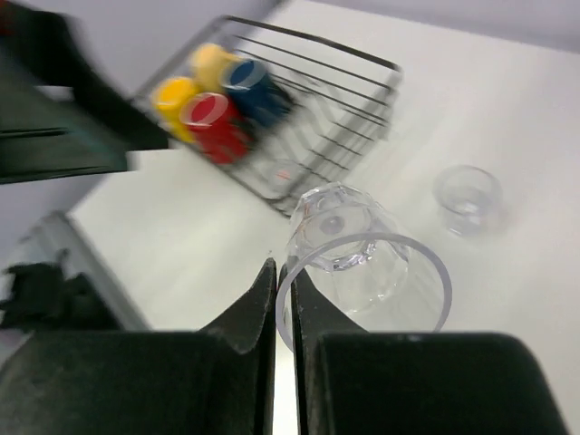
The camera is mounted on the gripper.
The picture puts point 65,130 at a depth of 18.0cm.
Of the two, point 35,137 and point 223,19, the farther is point 223,19.
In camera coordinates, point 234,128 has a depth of 55.9cm.
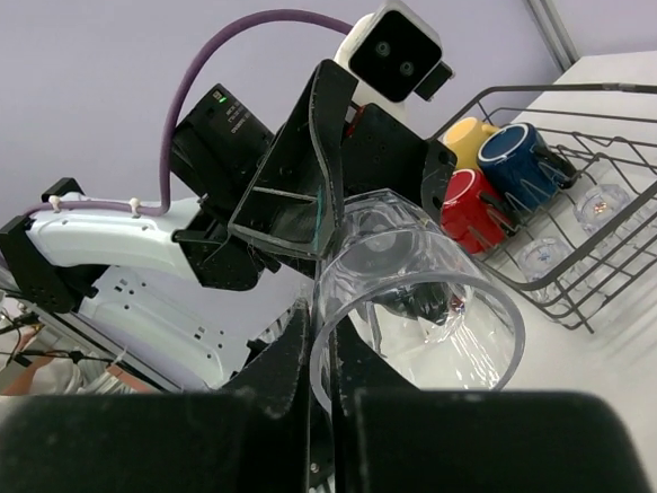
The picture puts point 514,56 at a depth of 84.7cm.
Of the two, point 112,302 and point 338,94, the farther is point 112,302.
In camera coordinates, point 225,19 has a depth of 70.9cm.
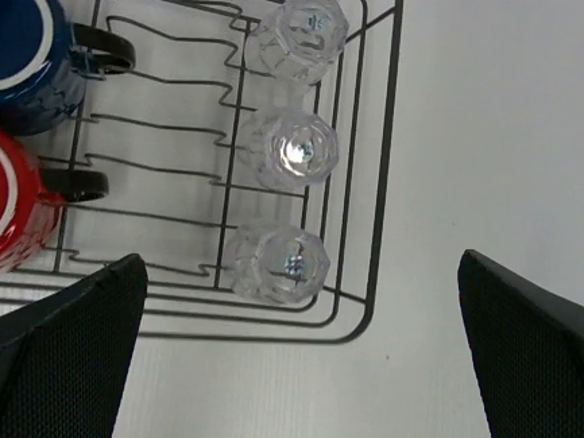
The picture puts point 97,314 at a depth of 11.8cm.
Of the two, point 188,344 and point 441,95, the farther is point 441,95.
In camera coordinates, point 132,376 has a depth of 38.9cm.
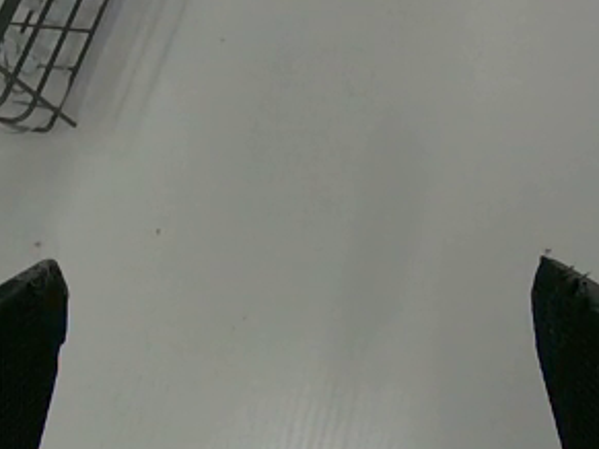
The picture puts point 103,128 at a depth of 54.3cm.
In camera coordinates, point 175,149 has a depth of 51.6cm.
